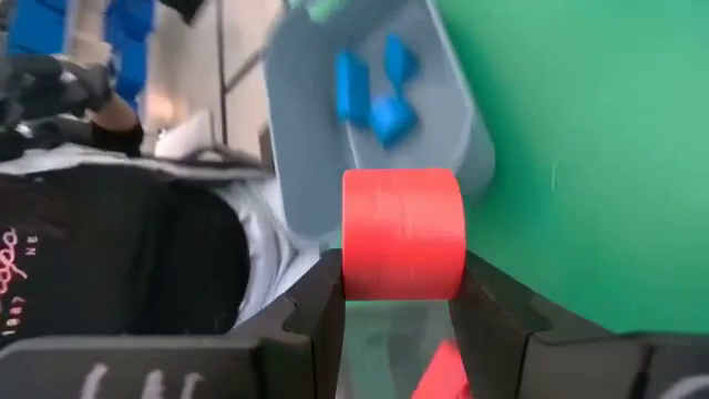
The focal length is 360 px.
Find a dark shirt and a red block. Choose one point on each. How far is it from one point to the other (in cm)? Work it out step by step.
Dark shirt: pixel (112, 255), depth ≈ 48.7 cm
Red block: pixel (401, 234), depth ≈ 8.9 cm
Offset in the image plane ≈ 34.9 cm
Depth offset = 48.7 - 8.9 = 39.8 cm
Straight-line distance = sqrt(offset in the image plane^2 + depth offset^2) = sqrt(34.9^2 + 39.8^2) = 52.9 cm
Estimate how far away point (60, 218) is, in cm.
46.8
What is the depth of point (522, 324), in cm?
6.2
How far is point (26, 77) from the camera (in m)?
0.387
